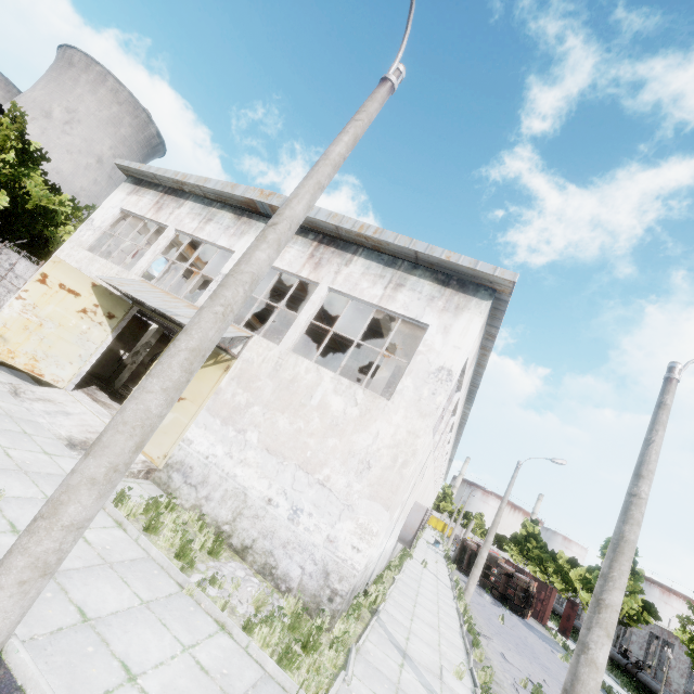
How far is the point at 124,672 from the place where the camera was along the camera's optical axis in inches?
164

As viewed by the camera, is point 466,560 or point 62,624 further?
point 466,560

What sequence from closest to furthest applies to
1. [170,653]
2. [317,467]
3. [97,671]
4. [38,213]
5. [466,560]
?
[97,671] → [170,653] → [317,467] → [38,213] → [466,560]

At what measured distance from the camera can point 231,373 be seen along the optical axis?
11.3 meters

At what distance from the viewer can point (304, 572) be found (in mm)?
8422

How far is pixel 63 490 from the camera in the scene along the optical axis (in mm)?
3412

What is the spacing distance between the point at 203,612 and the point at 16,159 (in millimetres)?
24589

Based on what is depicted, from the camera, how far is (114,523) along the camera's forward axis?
23.3 feet

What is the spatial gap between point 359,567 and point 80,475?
6827mm

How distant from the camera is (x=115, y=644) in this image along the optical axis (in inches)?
176

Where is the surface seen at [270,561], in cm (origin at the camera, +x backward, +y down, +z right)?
(-869, 536, -191)

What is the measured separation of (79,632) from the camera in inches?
171

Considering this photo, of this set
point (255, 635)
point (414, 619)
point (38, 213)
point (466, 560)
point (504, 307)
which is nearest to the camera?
point (255, 635)

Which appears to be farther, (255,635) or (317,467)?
(317,467)

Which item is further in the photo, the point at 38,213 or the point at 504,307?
the point at 38,213

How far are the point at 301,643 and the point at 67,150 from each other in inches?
3649

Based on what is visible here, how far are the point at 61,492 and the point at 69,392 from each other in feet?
39.4

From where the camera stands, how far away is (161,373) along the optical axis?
150 inches

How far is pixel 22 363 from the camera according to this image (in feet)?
39.1

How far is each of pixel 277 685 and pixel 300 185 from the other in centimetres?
748

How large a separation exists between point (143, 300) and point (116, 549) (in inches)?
299

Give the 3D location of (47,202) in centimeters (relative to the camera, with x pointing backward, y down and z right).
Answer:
(-2064, -861, -1783)

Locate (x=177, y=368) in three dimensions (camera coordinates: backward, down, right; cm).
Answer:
(-386, 24, -189)
